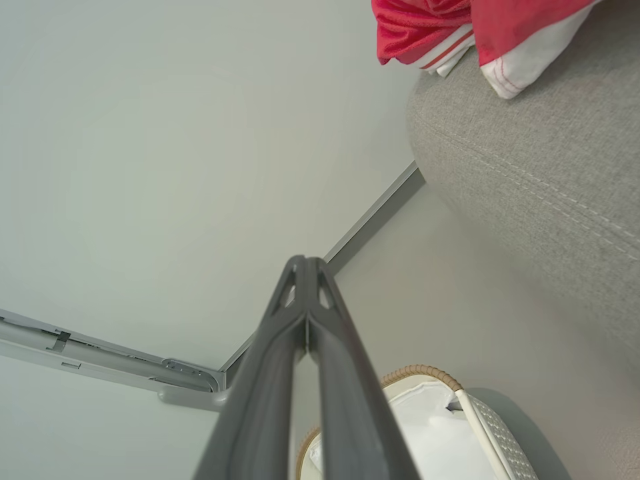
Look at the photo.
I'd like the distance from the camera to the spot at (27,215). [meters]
0.567 metres

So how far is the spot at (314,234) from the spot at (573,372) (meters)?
0.503 metres

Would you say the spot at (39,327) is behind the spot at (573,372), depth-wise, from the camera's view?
yes

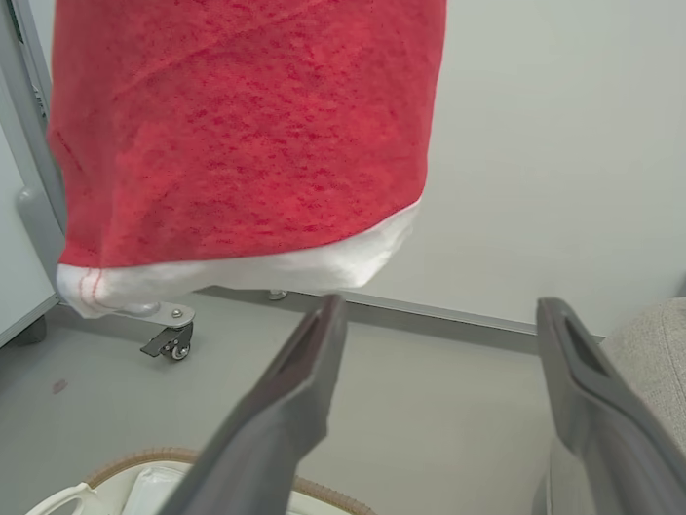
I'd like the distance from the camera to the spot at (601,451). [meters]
0.067 metres

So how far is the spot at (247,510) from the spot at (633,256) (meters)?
0.698 metres

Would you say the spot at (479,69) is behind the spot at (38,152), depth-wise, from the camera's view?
no

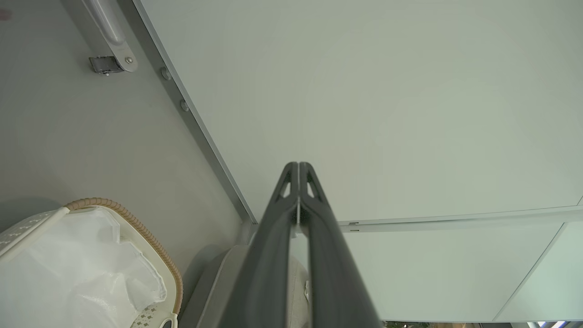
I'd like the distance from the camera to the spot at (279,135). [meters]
0.678 metres

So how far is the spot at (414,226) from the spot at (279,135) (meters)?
0.638 metres

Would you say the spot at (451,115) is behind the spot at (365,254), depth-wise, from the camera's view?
no

